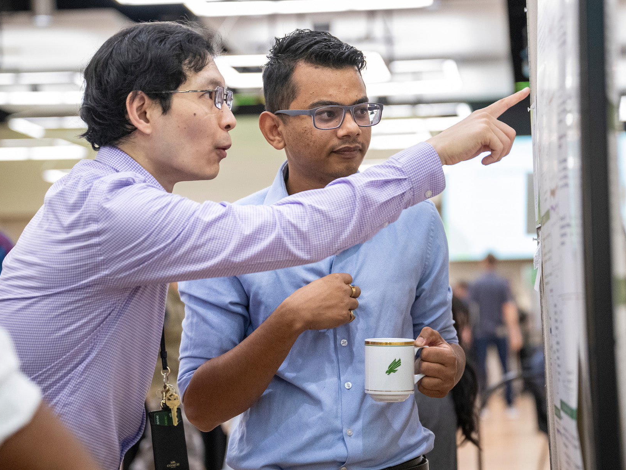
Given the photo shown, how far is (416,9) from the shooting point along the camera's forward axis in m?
7.21

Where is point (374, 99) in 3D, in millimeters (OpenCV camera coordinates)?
(771, -1701, 9200)

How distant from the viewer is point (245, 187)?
42.4ft

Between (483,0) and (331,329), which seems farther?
(483,0)

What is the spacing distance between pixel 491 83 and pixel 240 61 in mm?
5596

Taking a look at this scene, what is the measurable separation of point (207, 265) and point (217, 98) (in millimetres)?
423

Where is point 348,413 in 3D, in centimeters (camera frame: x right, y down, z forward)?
(7, 33, 136)

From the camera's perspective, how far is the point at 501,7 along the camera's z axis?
7.27 m

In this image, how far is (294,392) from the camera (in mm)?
1390

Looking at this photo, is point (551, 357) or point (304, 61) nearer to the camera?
point (551, 357)

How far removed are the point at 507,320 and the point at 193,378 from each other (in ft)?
31.5

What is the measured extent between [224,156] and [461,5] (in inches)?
250

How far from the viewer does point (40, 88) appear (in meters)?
8.32

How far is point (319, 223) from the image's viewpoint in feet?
3.74

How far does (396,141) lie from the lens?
32.3 ft

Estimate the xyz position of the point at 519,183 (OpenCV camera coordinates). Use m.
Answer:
(3.34, -0.84, 11.94)

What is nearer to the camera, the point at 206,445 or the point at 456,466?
the point at 456,466

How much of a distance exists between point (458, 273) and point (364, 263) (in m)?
13.5

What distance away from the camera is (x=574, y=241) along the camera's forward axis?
0.72 meters

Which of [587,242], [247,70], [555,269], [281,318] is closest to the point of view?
[587,242]

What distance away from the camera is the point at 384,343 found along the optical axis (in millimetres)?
1250

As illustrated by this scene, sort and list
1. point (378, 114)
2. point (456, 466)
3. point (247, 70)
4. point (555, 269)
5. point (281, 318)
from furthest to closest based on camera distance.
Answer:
point (247, 70) > point (456, 466) > point (378, 114) > point (281, 318) > point (555, 269)

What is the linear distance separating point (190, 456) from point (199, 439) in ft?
0.52
